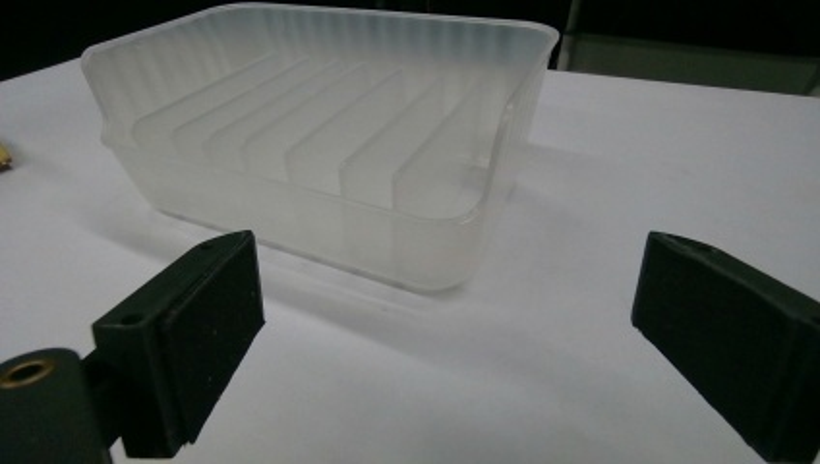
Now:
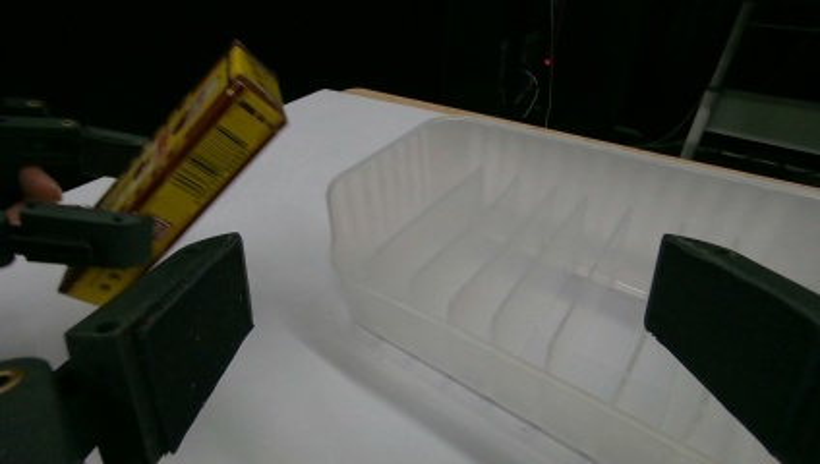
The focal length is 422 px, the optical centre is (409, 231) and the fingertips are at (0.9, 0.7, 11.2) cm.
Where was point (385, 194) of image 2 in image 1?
[170, 79]
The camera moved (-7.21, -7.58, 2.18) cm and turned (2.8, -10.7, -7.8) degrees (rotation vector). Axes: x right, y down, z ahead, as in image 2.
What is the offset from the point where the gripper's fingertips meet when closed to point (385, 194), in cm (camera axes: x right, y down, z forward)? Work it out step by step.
Match in image 1: (170, 79)
Lens distortion: small
Corrected for the turn = (170, 79) rotated by (-2.8, 10.7, 7.8) degrees = (287, 89)
Disparity in y = 89 - 194 = -105 px
Pixels from centre = 89 - 231 = -142 px
Depth = (focal length * move down - pixels from centre * move ahead) / disparity = (422 * (-7.58) - (-142) * 2.18) / (-105) = (-3198.76 - (-309.56)) / (-105) = -2889.2 / (-105) = 27.5 cm
Right of the camera = (x - centre x) * depth / focal length = (385 - 409) * 27.5 / 422 = -1.6 cm
Down from the camera = (y - centre y) * depth / focal length = (194 - 231) * 27.5 / 422 = -2.4 cm
From the fingertips = (right, down, depth) - fingertips = (-1.6, -2.4, 27.5) - (0.9, 0.7, 11.2) = (-2.5, -3.1, 16.3) cm
If I closed now, would that point be between the fingertips? no
